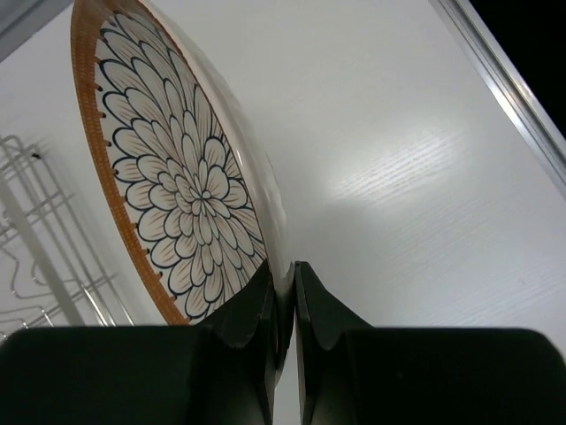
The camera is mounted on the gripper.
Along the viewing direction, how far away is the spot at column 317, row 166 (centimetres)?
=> 36.1 cm.
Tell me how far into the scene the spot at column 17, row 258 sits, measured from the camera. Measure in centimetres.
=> 41.7 cm.
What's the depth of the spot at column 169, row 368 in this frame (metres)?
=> 0.034 m.
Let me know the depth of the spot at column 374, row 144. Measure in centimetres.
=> 35.1 cm.
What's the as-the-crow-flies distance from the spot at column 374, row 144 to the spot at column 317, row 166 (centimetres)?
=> 6.2 cm.
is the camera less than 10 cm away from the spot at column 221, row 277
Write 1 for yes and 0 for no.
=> 0
